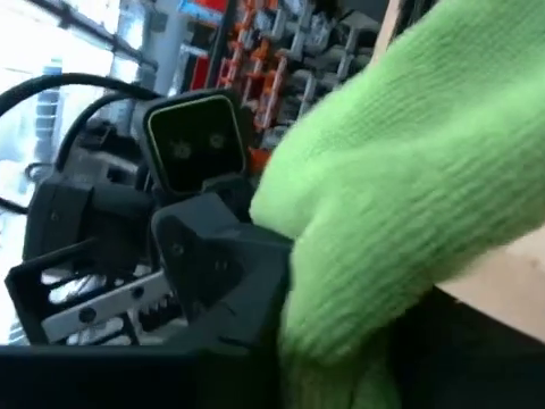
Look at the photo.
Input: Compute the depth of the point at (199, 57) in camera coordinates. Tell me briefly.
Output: About 358 cm from the camera.
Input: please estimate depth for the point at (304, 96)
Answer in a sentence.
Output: It's roughly 220 cm from the lens.
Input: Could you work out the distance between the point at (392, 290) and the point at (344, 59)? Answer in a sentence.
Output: I get 232 cm.
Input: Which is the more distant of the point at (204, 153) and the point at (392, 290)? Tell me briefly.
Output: Looks like the point at (204, 153).
